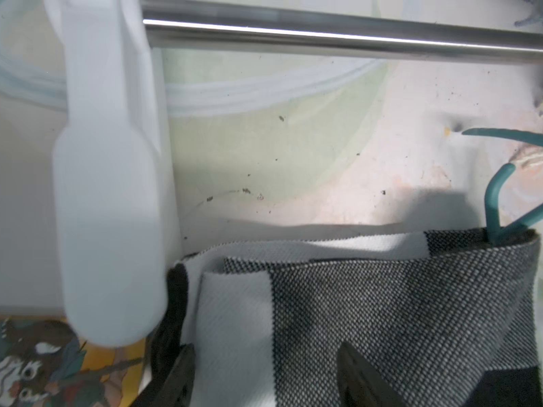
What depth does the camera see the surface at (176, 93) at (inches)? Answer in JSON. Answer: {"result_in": 5.1}
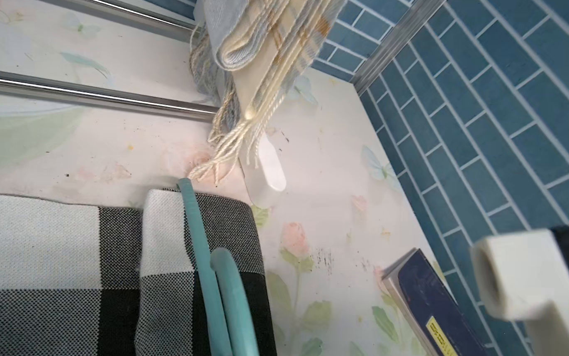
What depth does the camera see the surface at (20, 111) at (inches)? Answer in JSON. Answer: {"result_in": 10.2}
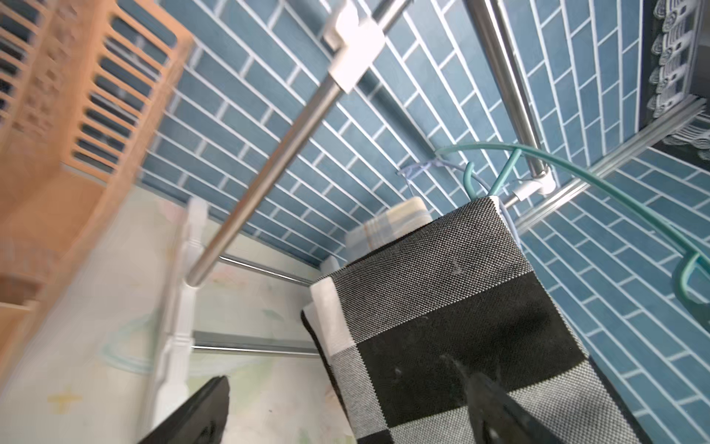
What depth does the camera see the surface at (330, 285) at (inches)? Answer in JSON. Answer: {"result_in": 10.2}
